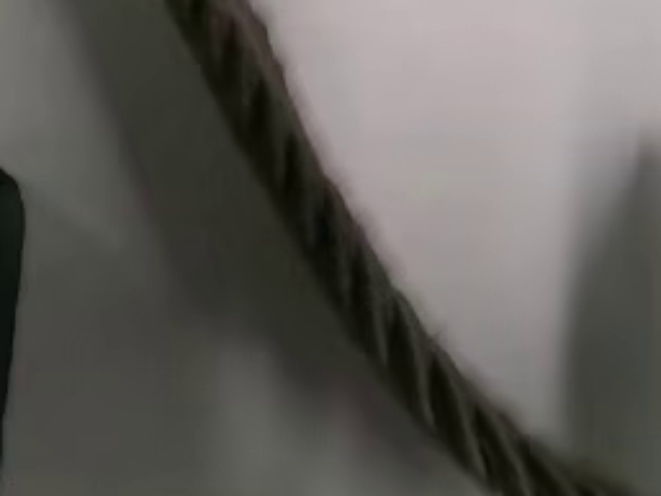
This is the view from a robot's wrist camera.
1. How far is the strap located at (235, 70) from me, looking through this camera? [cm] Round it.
9 centimetres
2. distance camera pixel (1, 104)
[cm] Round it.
9 centimetres
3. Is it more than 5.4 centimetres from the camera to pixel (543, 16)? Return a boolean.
True
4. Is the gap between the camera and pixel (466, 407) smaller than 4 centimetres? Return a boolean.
False
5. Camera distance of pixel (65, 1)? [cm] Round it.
10 centimetres
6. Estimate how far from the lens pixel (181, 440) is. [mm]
92 millimetres
